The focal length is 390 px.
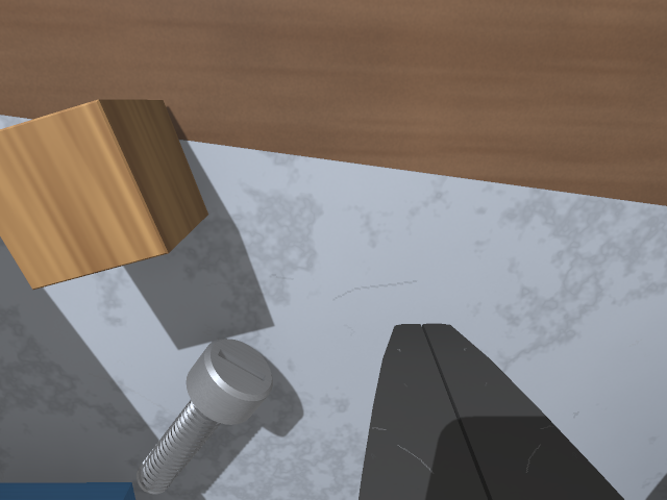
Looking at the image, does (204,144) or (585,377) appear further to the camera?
(585,377)

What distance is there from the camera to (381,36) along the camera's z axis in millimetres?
97

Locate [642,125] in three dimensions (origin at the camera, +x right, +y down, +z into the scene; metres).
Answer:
(0.082, -0.033, 0.105)

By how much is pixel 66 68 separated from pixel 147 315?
0.229 ft

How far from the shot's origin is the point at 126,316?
4.78 inches

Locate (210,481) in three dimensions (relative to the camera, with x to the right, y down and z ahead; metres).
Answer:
(-0.046, 0.086, 0.147)

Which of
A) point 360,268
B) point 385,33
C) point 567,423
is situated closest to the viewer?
point 385,33

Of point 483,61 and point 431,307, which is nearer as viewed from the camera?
point 483,61

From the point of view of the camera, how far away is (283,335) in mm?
125

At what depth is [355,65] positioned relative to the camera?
3.89 inches

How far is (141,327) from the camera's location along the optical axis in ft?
0.403

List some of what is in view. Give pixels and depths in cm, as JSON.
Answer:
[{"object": "block", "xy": [94, 190], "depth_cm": 7.6}, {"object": "bolt", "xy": [219, 396], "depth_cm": 10.5}]

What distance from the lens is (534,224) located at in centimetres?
11.3

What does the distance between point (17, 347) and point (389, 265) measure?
0.392ft

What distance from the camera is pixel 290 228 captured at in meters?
0.112

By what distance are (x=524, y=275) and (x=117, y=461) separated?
0.505 feet

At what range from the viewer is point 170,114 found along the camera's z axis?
0.334 feet
